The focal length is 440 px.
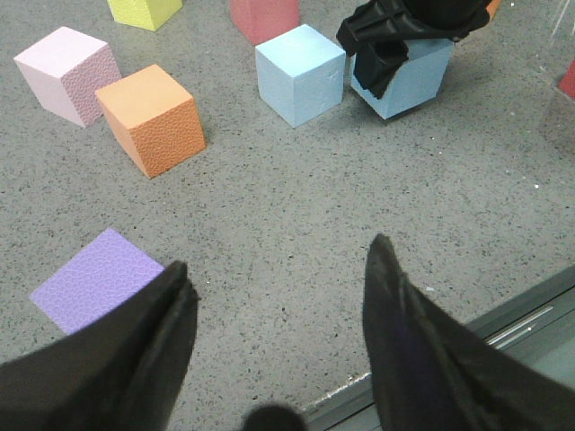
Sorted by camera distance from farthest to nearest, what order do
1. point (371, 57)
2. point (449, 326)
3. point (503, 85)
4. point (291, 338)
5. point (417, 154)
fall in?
point (503, 85)
point (417, 154)
point (371, 57)
point (291, 338)
point (449, 326)

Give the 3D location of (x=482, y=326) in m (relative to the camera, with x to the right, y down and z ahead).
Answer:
(0.141, 0.095, 0.321)

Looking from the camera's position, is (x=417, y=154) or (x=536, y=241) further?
(x=417, y=154)

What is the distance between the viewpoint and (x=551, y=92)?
1.433 ft

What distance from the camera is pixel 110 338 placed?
0.077 meters

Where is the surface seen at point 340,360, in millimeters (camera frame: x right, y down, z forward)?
(33, 106, 285)

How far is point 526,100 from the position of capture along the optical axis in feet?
1.416

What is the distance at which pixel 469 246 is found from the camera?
334 mm

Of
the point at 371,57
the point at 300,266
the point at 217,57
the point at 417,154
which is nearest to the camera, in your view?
the point at 300,266

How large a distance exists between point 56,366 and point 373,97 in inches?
14.47

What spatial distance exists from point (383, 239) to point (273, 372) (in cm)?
19.7

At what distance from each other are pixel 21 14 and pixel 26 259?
0.391 m

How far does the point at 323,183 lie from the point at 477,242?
5.06 inches

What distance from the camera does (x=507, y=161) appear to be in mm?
385

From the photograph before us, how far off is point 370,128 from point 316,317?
19.4cm

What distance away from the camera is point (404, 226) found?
0.347m

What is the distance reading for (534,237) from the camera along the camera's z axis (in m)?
0.336

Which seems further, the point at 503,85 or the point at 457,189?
the point at 503,85

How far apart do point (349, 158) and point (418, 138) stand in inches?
2.70

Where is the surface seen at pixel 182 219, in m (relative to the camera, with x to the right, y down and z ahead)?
(-0.086, 0.020, 0.359)

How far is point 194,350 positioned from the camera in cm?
29.2

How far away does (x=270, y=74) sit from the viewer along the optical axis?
0.405 meters

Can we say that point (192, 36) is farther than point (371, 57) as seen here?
Yes
